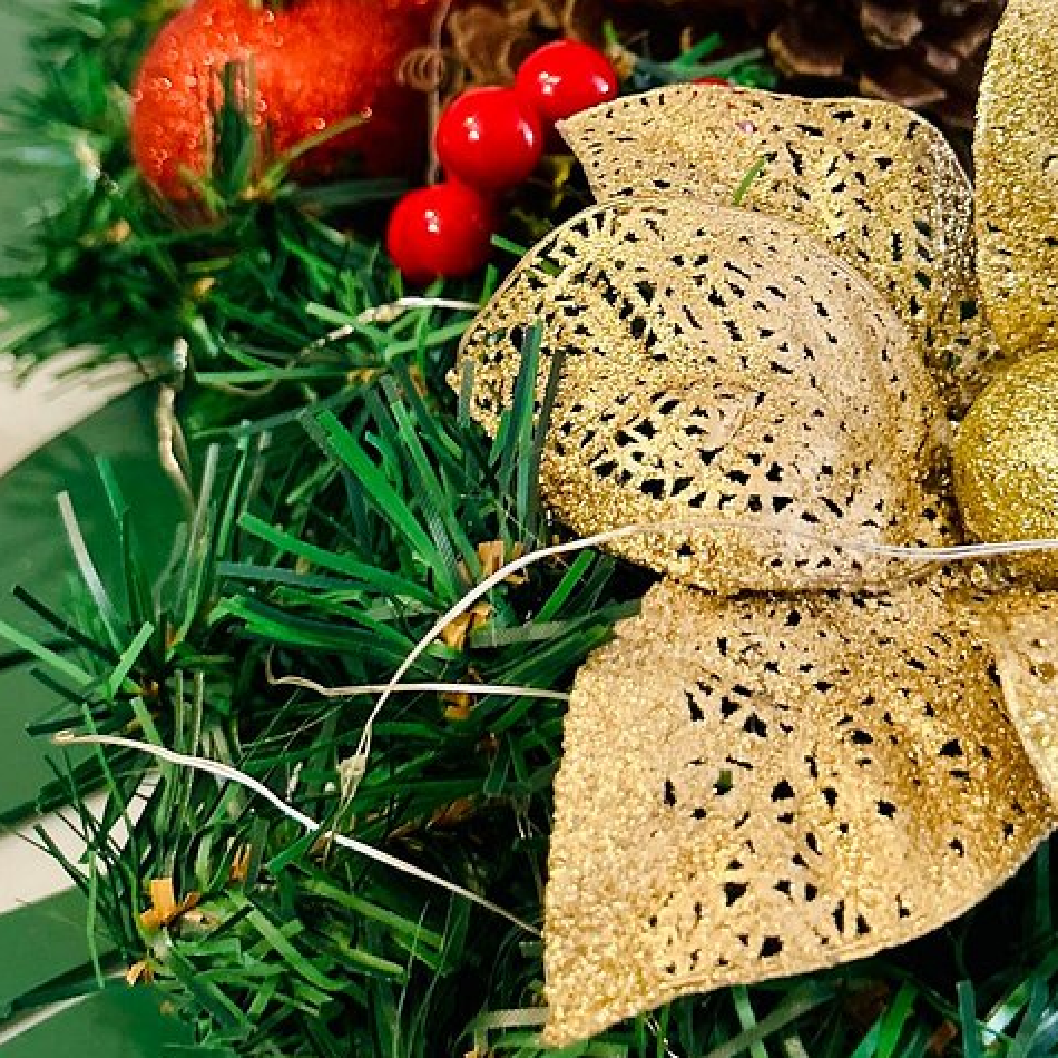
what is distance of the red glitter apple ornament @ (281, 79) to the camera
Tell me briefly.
Somewhere near 463 mm.
